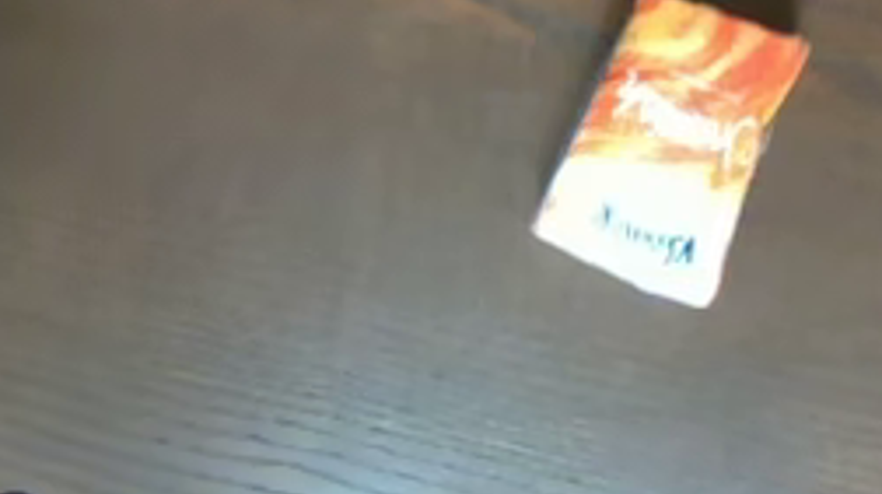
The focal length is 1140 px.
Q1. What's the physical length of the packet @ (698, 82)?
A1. 7 centimeters

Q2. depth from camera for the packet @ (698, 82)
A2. 29 centimeters

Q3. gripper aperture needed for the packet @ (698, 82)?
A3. 4 centimeters

